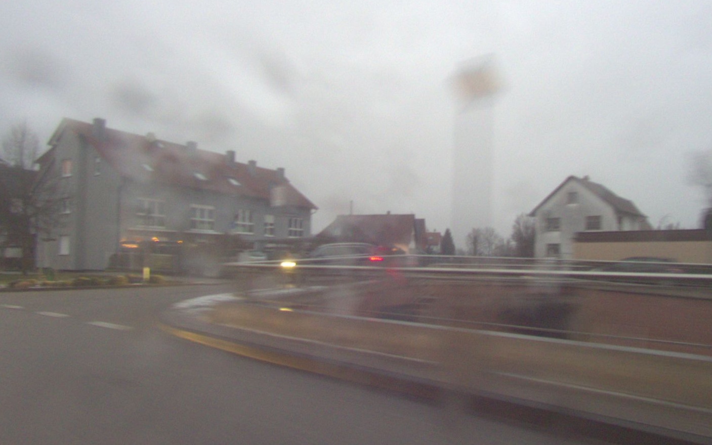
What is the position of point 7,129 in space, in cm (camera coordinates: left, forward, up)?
(1957, 2928, 506)

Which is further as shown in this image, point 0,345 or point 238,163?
point 238,163

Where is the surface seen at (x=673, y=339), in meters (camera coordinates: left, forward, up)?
(-9.08, 14.04, -3.24)

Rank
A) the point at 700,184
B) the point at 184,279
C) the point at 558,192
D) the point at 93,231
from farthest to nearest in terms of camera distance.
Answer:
the point at 558,192
the point at 93,231
the point at 184,279
the point at 700,184

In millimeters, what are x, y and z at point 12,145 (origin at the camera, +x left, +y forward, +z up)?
(19299, 29314, 4200)

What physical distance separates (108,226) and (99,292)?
2015 cm

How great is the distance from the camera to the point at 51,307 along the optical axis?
12.7 m

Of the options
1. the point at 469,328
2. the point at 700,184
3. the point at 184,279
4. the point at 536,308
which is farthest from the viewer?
the point at 184,279

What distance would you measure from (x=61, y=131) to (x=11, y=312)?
3171 centimetres

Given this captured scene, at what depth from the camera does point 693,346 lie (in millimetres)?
13595

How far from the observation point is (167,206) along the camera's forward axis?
1515 inches

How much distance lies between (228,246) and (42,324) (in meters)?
18.2

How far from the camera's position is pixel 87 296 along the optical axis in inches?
623

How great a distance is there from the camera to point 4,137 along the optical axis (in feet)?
95.9

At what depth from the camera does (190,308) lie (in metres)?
10.9

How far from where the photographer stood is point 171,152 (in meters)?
44.1

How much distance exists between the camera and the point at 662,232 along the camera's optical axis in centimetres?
2327

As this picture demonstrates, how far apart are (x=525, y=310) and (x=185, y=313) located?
23.6 ft

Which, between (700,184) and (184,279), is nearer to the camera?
(700,184)

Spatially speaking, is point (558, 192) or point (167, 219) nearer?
point (167, 219)

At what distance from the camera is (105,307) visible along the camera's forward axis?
12.5 m

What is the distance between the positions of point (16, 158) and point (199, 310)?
24822 millimetres

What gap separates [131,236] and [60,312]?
25.8 metres
